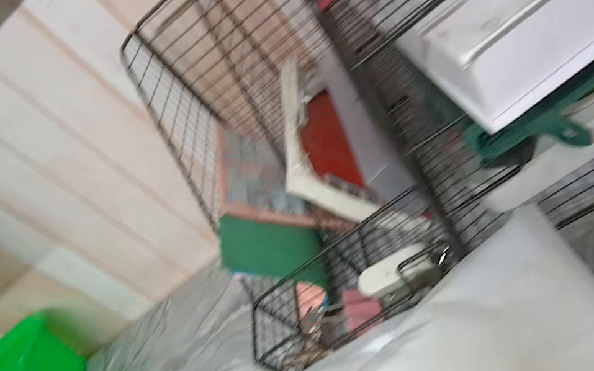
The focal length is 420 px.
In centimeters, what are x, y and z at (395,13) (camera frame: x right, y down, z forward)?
(6.7, -10.3, 28.4)

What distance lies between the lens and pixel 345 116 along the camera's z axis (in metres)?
0.42

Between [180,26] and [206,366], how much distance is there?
37.6 centimetres

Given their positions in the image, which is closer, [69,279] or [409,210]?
[409,210]

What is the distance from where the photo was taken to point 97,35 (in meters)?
0.53

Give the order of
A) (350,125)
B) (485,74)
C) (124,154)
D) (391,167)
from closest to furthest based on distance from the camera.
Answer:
(485,74) < (391,167) < (350,125) < (124,154)

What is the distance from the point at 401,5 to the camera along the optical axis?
0.26 metres

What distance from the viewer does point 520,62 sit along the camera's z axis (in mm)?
200

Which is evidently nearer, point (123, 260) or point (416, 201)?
point (416, 201)

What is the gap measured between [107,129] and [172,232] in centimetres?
15.5

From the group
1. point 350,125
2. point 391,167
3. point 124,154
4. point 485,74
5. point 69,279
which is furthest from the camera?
point 69,279

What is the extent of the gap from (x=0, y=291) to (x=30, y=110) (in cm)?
28.8

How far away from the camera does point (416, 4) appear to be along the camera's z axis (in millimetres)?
271

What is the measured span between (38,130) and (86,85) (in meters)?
0.08

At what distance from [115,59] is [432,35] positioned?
0.42 metres

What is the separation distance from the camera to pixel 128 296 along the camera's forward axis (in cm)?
71.6

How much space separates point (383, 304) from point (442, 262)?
0.221 feet

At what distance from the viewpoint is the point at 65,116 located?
580 mm

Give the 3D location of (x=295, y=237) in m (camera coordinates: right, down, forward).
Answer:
(0.001, 0.054, 0.456)

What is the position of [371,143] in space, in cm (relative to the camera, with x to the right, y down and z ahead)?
(6.8, -3.3, 37.4)

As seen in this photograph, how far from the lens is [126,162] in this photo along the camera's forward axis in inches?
23.91

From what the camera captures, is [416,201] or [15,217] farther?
[15,217]

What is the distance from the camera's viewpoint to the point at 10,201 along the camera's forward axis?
0.63 m
